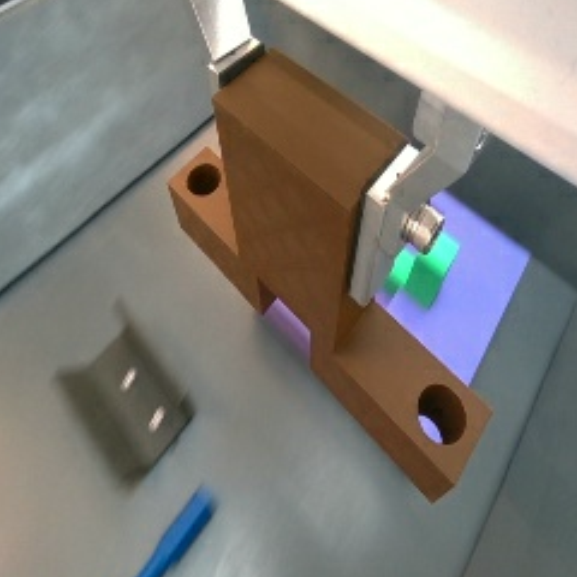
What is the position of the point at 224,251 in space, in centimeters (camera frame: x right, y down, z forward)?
(-3.4, -1.5, 19.9)

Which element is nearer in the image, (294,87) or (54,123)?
(294,87)

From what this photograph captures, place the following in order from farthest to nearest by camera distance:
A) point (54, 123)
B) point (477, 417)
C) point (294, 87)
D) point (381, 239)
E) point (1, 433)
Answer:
point (54, 123)
point (1, 433)
point (477, 417)
point (294, 87)
point (381, 239)

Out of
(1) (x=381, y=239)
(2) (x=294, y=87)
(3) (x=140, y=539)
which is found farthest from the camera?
(3) (x=140, y=539)

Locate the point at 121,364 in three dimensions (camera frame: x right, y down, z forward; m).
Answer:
(-0.190, 0.065, 0.420)

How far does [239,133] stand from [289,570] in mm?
325

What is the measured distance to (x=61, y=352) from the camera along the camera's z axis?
1.417 feet

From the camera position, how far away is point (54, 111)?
1.589 ft

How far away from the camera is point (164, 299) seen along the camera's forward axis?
465 mm

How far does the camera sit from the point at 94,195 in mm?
514

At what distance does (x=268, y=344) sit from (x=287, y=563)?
174 mm

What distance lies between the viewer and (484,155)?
50.1 centimetres

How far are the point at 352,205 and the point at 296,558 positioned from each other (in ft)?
1.062

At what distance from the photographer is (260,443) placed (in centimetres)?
39.6

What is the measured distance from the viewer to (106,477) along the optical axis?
14.83 inches

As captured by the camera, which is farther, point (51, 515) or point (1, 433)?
point (1, 433)

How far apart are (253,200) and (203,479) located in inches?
11.84

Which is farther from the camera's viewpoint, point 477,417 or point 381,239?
point 477,417

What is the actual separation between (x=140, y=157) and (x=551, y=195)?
0.549m

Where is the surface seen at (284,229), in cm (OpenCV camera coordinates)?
(-0.1, -1.6, 13.6)

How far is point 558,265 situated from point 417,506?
31.0cm

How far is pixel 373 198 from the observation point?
10.5 cm

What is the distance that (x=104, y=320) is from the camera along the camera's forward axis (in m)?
0.450
